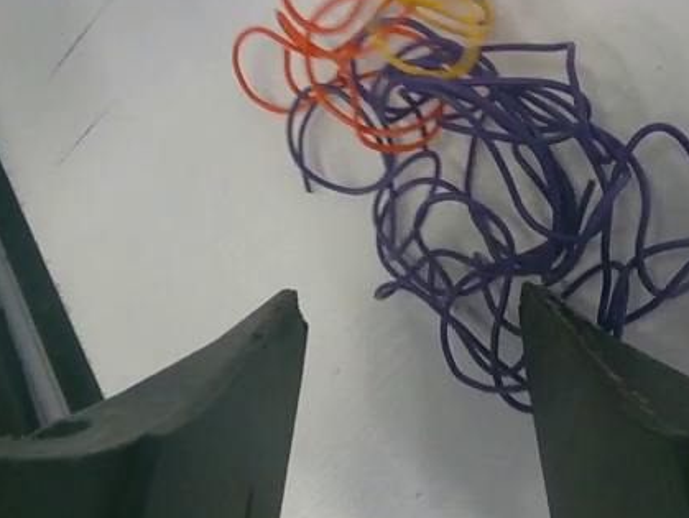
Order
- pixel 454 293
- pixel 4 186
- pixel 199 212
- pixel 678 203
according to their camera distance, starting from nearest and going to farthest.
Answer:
pixel 678 203
pixel 454 293
pixel 199 212
pixel 4 186

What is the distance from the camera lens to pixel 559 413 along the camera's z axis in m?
0.111

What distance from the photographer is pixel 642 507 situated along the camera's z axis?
0.232ft

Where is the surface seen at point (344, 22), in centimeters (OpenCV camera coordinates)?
(0.0, -7.7, 20.5)

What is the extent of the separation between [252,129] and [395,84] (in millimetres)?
66

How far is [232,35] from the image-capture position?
9.18 inches

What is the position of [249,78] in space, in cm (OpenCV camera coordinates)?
(-3.3, -6.3, 22.5)

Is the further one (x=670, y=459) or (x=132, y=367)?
(x=132, y=367)

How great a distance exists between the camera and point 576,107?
15.7 centimetres

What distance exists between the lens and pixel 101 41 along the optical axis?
0.897ft

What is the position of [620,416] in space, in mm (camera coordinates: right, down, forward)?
(34, 20, 77)

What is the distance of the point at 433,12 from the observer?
18.4 centimetres

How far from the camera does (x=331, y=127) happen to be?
0.668 feet

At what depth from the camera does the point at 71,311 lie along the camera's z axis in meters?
0.258

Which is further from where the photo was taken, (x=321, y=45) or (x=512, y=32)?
(x=321, y=45)

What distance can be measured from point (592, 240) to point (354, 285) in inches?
2.77

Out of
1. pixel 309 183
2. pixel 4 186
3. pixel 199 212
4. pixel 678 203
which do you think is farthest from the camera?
pixel 4 186

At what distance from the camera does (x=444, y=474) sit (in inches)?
6.63

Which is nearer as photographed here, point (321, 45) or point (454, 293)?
point (454, 293)

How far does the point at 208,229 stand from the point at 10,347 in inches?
4.33

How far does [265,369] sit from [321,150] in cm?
10.5

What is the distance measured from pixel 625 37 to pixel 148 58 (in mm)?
180
